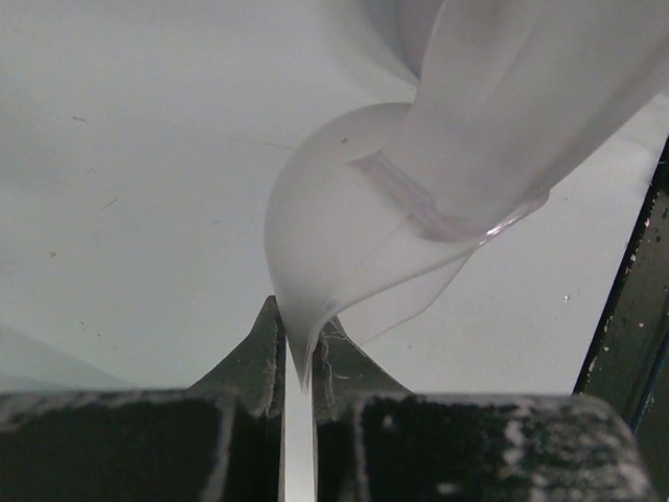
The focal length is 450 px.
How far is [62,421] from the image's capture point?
0.031m

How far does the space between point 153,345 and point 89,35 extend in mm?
241

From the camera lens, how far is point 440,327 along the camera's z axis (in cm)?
38.7

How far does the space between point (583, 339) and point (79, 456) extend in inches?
17.85

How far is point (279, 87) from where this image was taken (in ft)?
1.146

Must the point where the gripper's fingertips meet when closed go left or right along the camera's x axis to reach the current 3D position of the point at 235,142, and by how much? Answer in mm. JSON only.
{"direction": "left", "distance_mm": 66}

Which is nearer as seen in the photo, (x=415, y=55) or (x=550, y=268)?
(x=415, y=55)

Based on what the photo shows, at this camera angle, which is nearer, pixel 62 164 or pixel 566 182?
pixel 62 164

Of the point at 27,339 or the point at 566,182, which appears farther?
the point at 566,182

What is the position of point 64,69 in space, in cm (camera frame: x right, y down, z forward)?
(-20.2, -13.5, 32.2)

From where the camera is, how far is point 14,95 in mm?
318

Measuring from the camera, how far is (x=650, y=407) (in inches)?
16.62

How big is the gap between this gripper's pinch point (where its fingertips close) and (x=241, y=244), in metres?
0.216

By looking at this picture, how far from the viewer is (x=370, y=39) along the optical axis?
1.173 feet

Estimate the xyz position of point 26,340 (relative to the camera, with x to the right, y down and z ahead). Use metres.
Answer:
(-0.239, 0.070, 0.333)

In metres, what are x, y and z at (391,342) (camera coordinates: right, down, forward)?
(0.047, 0.077, 0.381)

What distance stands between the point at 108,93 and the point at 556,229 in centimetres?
38.2

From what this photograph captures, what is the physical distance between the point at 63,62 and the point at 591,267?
0.462 metres

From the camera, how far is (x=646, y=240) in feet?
1.344

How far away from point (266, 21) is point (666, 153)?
36.1 cm

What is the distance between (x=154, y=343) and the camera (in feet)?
1.147

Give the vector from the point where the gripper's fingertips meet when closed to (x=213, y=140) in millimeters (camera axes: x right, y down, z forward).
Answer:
(-83, -104, 195)

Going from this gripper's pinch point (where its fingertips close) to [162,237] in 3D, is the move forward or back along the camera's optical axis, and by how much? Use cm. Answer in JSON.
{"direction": "forward", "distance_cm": 19.5}

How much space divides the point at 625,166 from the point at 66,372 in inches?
19.61

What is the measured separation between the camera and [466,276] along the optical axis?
38.7 centimetres
